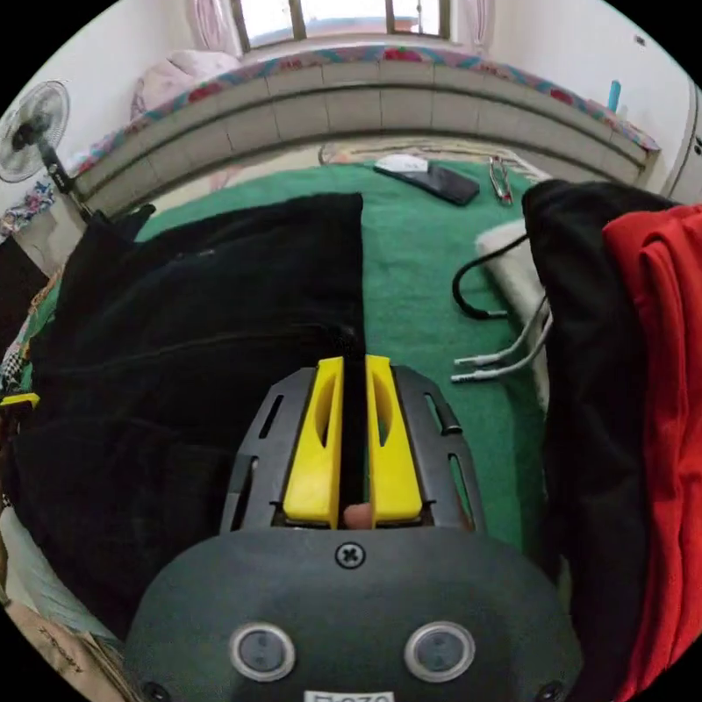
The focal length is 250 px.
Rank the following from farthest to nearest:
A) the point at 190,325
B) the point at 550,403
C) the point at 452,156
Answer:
the point at 452,156, the point at 190,325, the point at 550,403

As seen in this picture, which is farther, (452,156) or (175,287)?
(452,156)

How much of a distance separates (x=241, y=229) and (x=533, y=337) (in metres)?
0.37

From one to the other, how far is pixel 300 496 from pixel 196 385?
0.18 metres

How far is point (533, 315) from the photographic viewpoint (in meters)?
0.19

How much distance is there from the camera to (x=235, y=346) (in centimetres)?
20.6

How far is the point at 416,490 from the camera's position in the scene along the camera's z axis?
0.200 ft

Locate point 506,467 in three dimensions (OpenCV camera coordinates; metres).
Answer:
(0.129, 0.095, 0.166)

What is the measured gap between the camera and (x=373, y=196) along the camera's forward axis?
0.36 m

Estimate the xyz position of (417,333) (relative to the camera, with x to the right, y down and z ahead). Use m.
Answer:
(0.063, -0.017, 0.231)

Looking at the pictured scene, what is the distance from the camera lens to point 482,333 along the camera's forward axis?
0.740 feet

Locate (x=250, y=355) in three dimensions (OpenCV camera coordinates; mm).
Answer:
(-85, 3, 200)

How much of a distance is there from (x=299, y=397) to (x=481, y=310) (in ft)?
0.71

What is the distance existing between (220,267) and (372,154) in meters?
0.48

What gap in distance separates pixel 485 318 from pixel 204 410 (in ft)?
0.92

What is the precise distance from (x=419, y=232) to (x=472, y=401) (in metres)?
0.23

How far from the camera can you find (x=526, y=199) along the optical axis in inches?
5.80

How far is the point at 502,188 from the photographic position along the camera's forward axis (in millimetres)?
349

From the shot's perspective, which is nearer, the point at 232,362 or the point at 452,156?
the point at 232,362

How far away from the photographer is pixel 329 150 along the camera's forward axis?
21.11 inches

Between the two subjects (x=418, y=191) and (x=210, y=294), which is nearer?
(x=210, y=294)

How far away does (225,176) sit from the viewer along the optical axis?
55.3cm

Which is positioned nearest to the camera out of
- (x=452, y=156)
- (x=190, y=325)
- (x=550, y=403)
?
(x=550, y=403)
